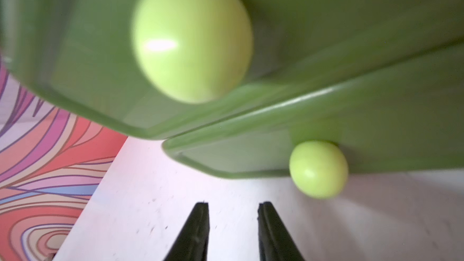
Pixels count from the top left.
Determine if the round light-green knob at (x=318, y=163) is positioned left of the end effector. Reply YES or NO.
NO
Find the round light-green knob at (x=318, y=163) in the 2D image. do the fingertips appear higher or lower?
lower
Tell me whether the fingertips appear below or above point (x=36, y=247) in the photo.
above
